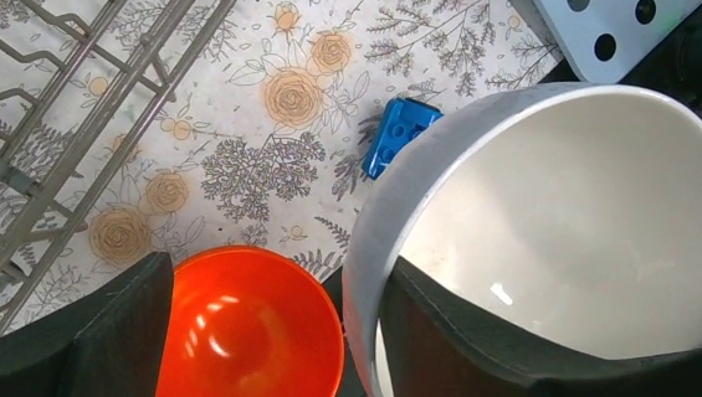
The spot at pixel (291,293) farther than the spot at pixel (404,185) by? No need to be exact. 16 centimetres
Please report the distance between the lens and the spot at pixel (189,272). No need to be exact. 27 centimetres
Compute the depth of the spot at pixel (169,388) in camera coordinates. No need to be exact. 27 centimetres
Please tell me the depth of the spot at pixel (546,78) as seen from the camera. No need to be exact. 41 centimetres
How far from the camera would you say the spot at pixel (9,133) is? No need to be exact. 32 centimetres
Range to the spot at pixel (311,292)? No need to be exact. 29 centimetres
